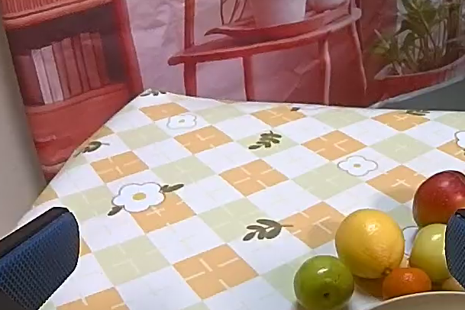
Answer: to be horizontally centred in the photo, the large yellow citrus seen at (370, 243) moves left.
the way the green apple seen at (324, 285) has to move sideways to be horizontally centred in the shot: left.
